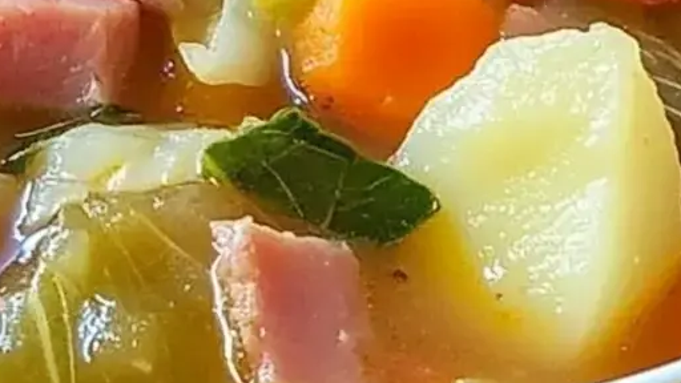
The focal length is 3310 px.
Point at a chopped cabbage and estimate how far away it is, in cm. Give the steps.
Pixel: (111, 164)
Edge pixels: (27, 186), (230, 133)
Span in the image = √((230 - 27)² + (186 - 133)²) = 210 px
Real span ≈ 2.3 cm
Depth = focal length × real span / span in the image = 3310 × 2.3 / 210 = 36.3 cm
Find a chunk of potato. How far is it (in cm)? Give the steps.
Pixel: (551, 192)
Edge pixels: (547, 35), (556, 366)
Span in the image = √((556 - 547)² + (366 - 35)²) = 331 px
Real span ≈ 3.5 cm
Depth = focal length × real span / span in the image = 3310 × 3.5 / 331 = 35.0 cm
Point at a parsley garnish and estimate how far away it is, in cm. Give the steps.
Pixel: (319, 180)
Edge pixels: (209, 144), (432, 217)
Span in the image = √((432 - 209)² + (217 - 144)²) = 235 px
Real span ≈ 2.5 cm
Depth = focal length × real span / span in the image = 3310 × 2.5 / 235 = 35.2 cm
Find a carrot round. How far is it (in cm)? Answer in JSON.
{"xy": [389, 44], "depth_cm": 37.0}
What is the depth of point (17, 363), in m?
0.339
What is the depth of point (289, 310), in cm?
34.4
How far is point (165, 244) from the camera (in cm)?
34.9
